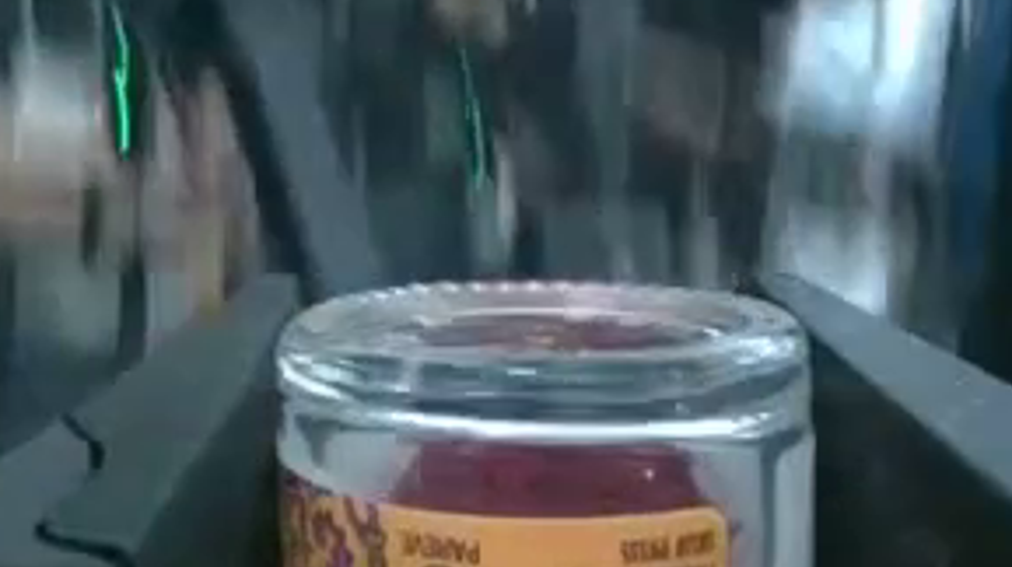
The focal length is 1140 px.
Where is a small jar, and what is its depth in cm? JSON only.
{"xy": [544, 446], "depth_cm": 7.6}
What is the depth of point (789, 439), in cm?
8.0
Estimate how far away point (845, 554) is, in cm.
8.7
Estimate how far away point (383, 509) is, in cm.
7.7
